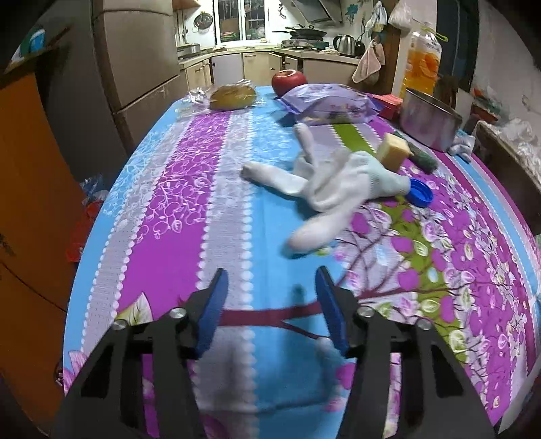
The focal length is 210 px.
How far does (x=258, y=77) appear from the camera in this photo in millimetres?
2282

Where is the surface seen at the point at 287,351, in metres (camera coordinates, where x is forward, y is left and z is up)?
(0.114, -0.009, -0.083)

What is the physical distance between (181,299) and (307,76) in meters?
1.57

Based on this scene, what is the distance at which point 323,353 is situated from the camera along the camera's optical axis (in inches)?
4.43

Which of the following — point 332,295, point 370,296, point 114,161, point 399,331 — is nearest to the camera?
point 399,331

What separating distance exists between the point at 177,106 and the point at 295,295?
0.50 metres

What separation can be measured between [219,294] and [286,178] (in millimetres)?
133

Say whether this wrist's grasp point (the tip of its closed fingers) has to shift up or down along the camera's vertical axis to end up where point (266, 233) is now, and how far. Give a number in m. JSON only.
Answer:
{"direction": "up", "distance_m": 0.026}

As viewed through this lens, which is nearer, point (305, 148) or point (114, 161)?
point (305, 148)

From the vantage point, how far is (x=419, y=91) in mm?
307

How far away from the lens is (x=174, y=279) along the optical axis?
14.6 cm

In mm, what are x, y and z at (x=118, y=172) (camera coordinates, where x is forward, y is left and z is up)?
(568, 545, 177)

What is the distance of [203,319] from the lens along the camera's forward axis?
0.08 m

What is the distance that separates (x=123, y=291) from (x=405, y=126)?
0.50 m

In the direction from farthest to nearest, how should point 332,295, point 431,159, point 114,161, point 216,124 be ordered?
point 114,161 > point 216,124 > point 431,159 > point 332,295

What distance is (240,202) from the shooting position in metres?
0.20

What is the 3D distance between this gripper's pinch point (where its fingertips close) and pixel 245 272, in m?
0.03

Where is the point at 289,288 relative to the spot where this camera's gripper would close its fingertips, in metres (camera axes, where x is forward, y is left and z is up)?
(0.013, -0.012, -0.012)

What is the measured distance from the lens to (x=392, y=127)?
33.5cm

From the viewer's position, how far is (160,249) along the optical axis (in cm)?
16.4

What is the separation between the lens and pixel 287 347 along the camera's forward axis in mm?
116

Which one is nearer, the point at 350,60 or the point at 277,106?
the point at 277,106

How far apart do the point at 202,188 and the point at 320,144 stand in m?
0.17

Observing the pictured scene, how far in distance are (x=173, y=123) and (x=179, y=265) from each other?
0.32m

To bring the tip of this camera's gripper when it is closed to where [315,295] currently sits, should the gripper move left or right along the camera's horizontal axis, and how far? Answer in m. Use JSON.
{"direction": "right", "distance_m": 0.031}

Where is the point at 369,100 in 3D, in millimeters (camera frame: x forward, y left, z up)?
(307, -182, 229)

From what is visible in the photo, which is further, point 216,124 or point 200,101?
point 200,101
